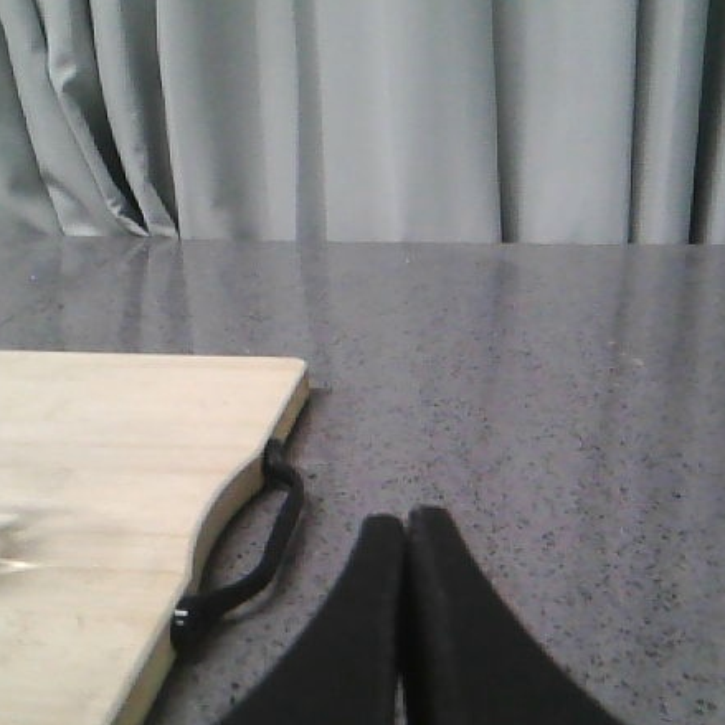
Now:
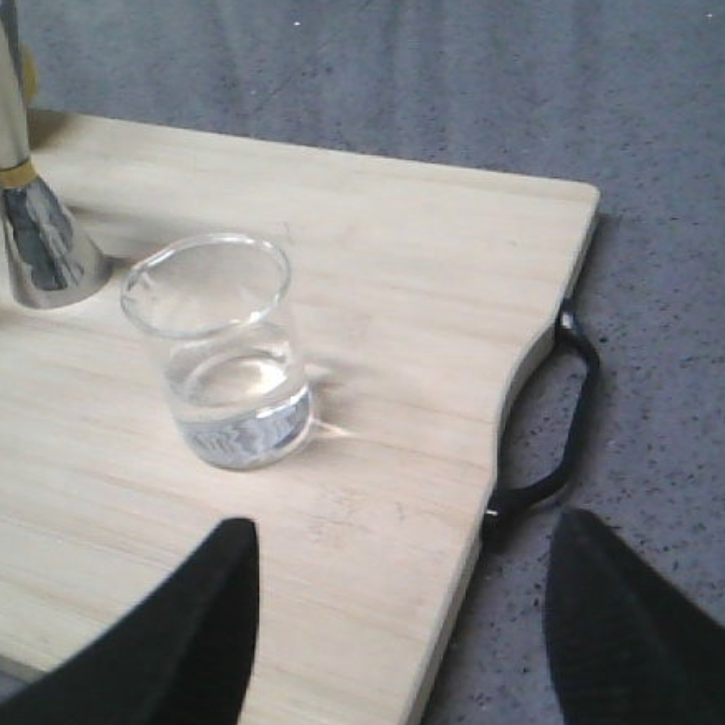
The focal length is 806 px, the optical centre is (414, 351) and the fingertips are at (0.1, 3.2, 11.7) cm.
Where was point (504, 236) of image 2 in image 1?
[215, 399]
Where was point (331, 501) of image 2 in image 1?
[1, 624]
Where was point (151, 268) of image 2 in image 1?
out of view
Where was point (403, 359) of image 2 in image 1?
[101, 498]
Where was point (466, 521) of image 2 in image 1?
[152, 618]
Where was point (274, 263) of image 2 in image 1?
out of view
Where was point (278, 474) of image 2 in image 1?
out of view
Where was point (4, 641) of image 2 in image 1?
out of view
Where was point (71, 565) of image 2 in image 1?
out of view
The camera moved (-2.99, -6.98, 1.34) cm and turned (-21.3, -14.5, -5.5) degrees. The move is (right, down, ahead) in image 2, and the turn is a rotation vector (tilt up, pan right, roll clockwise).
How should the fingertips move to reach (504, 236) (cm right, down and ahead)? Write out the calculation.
Same point in image 1: (215, 399)
Lens distortion: small
With the camera's turn undone = (215, 399) rotated by (21.3, 14.5, 5.5) degrees = (431, 83)
Shift in y = 83 - 236 = -153 px
Pixels from centre = 83 - 351 = -268 px
Depth = (focal length × move down - pixels from centre × move ahead) / shift = (806 × (-6.98) - (-268) × 1.34) / (-153) = (-5625.88 - (-359.12)) / (-153) = -5266.76 / (-153) = 34.4 cm
Right of the camera = (x - centre x) × depth / focal length = (504 - 414) × 34.4 / 806 = 3.8 cm
Down from the camera = (y - centre y) × depth / focal length = (236 - 351) × 34.4 / 806 = -4.9 cm
From the fingertips = (right, down, depth) - fingertips = (3.8, -4.9, 34.4) - (0.1, 3.2, 11.7) = (3.7, -8.1, 22.7) cm
Would the fingertips close on that exact spot? no
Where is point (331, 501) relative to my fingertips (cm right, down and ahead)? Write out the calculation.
Same point in image 1: (1, 624)
Lens distortion: small
With the camera's turn undone = (1, 624) rotated by (21.3, 14.5, 5.5) degrees = (239, 278)
Shift in y = 278 - 501 = -223 px
Pixels from centre = 278 - 351 = -73 px
Depth = (focal length × move down - pixels from centre × move ahead) / shift = (806 × (-6.98) - (-73) × 1.34) / (-223) = (-5625.88 - (-97.82)) / (-223) = -5528.06 / (-223) = 24.8 cm
Right of the camera = (x - centre x) × depth / focal length = (331 - 414) × 24.8 / 806 = -2.6 cm
Down from the camera = (y - centre y) × depth / focal length = (501 - 351) × 24.8 / 806 = 4.6 cm
From the fingertips = (right, down, depth) - fingertips = (-2.6, 4.6, 24.8) - (0.1, 3.2, 11.7) = (-2.7, 1.4, 13.1) cm
Would the fingertips close on that exact spot? no
